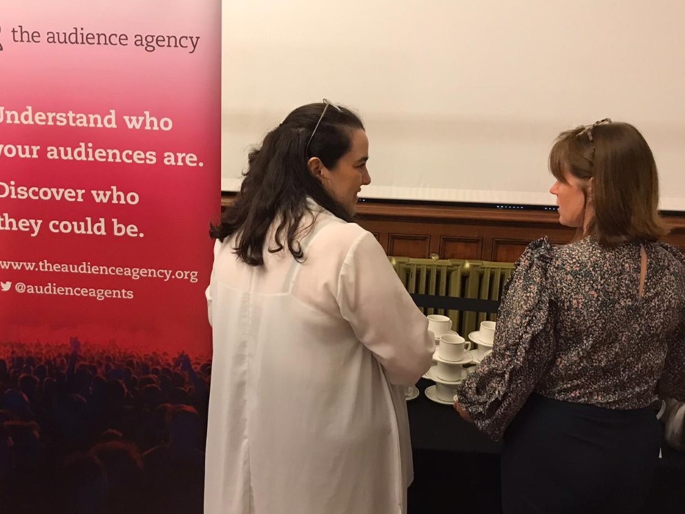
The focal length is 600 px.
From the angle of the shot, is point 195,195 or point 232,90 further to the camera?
point 232,90

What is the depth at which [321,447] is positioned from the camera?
1.20 m

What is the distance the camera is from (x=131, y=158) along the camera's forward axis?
167 centimetres

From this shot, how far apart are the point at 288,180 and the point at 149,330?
887 millimetres

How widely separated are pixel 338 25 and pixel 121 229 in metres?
1.45

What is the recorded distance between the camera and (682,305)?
1.20 m

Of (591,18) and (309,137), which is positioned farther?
(591,18)

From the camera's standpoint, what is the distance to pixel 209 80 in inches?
64.6

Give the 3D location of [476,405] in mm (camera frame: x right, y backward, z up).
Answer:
(283, -1290, -314)

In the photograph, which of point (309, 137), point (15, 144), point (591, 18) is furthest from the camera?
point (591, 18)

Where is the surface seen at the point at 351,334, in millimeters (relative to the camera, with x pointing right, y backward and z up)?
(17, -1179, -152)

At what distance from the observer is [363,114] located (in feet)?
8.93

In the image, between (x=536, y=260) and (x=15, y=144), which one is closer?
(x=536, y=260)

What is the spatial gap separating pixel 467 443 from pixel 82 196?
1.27 meters

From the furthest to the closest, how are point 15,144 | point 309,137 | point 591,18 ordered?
point 591,18
point 15,144
point 309,137

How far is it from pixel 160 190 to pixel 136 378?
0.60m

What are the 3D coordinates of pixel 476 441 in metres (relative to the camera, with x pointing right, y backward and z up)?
(0.36, -1.62, -0.49)

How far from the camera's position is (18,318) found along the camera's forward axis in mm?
1787

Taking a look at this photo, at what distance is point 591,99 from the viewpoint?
2.72 m

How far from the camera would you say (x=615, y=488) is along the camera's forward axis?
1226mm

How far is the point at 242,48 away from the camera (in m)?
2.68

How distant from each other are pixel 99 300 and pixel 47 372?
30 cm

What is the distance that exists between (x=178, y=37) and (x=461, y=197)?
1.57 m
